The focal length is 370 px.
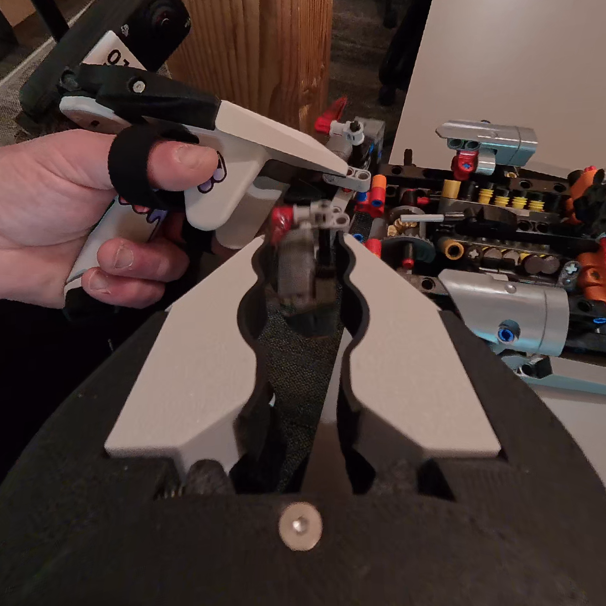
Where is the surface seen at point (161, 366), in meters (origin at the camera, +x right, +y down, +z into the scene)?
(-0.030, 0.013, 0.079)

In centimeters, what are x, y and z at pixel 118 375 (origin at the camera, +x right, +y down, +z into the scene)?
(-3.8, 1.4, 7.7)

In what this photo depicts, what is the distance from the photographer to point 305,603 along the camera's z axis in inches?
1.81

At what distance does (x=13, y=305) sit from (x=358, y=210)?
233 millimetres

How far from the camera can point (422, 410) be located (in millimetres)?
71

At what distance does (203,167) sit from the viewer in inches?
6.30

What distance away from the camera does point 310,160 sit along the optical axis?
6.50 inches

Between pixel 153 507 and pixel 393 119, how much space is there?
1.467 meters

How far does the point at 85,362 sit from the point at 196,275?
0.092m

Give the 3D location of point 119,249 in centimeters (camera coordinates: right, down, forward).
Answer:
(-8.6, -2.6, 17.1)

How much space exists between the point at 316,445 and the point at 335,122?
0.145 metres

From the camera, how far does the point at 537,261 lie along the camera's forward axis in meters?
0.151

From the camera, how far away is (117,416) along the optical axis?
0.228 feet

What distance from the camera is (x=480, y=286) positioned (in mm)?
135

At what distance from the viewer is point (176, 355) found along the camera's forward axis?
0.266 ft

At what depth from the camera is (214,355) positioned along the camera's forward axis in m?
0.082
